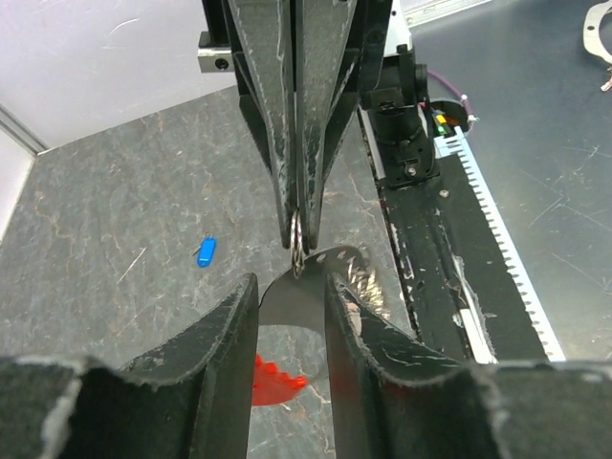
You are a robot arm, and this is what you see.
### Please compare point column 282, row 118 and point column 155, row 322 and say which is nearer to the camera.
point column 282, row 118

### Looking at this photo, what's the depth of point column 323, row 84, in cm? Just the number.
12.5

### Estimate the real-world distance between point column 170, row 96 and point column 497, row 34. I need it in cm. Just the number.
62.8

